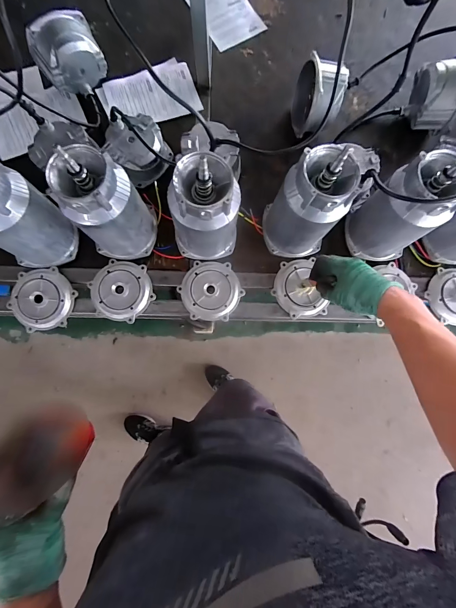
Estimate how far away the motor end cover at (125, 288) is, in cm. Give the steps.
Edge pixels: (90, 295), (155, 295)
True size ≈ 13.8 cm
Size in the image = 155 - 90 = 65 px
Focal length ≈ 280 px
Distance = focal length · true size / size in the image = 280 · 13.8 / 65 = 59.4 cm
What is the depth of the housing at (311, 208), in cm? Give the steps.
Edge pixels: (350, 154), (274, 255)
True size ≈ 23.4 cm
Size in the image = √((350 - 274)² + (255 - 154)²) = 126 px
Distance = focal length · true size / size in the image = 280 · 23.4 / 126 = 52.0 cm
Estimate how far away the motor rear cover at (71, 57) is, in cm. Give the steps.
Edge pixels: (46, 13), (86, 95)
True size ≈ 19.6 cm
Size in the image = √((86 - 46)² + (95 - 13)²) = 91 px
Distance = focal length · true size / size in the image = 280 · 19.6 / 91 = 60.3 cm
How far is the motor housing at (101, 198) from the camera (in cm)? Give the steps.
Edge pixels: (55, 152), (150, 254)
True size ≈ 25.1 cm
Size in the image = √((150 - 55)² + (254 - 152)²) = 139 px
Distance = focal length · true size / size in the image = 280 · 25.1 / 139 = 50.6 cm
